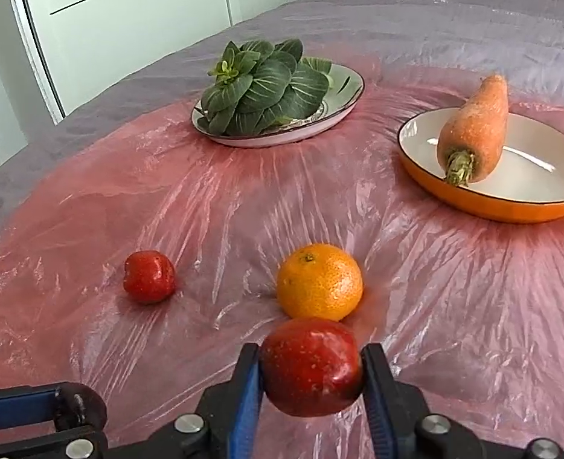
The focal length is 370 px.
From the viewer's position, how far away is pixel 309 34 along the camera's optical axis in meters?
0.601

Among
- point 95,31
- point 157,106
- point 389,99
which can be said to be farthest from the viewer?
point 95,31

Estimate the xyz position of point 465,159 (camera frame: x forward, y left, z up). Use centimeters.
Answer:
(23.0, -12.4, 4.9)

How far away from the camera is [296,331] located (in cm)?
10.9

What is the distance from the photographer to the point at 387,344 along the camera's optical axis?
0.541 ft

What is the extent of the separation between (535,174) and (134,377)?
1.029ft

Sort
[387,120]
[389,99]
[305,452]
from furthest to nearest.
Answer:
[389,99], [387,120], [305,452]

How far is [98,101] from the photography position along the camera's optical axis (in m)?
0.555

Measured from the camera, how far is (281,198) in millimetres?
269

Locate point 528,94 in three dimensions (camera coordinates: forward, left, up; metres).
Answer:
(0.329, -0.270, 0.158)

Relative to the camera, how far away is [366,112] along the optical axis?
0.362 m

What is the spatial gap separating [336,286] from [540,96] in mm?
347

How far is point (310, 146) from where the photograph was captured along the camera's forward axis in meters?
0.323

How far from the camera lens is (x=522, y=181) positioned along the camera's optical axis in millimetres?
237

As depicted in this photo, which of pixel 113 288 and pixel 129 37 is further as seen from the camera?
pixel 129 37

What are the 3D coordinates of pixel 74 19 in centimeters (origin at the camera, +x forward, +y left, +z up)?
(76.9, 56.3, 56.8)

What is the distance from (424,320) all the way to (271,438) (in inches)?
3.62

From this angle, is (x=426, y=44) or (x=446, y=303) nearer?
(x=446, y=303)

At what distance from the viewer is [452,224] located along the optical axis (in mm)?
224

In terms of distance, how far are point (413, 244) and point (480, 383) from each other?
0.097 meters

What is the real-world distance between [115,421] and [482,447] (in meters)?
0.174

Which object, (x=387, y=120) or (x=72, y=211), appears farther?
(x=387, y=120)

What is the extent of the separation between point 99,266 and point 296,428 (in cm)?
17.3
